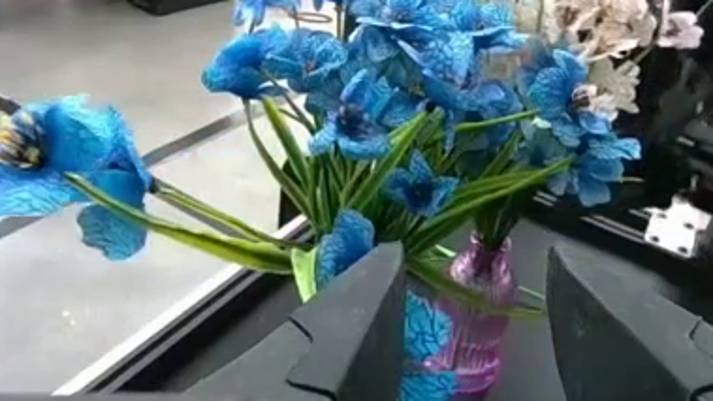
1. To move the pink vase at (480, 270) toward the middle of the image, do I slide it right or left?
Left.
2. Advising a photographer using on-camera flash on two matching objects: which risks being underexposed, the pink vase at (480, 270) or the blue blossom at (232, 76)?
The pink vase.
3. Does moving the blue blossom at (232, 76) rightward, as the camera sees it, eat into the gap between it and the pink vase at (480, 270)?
Yes.
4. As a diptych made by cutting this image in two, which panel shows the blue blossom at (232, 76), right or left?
Left.
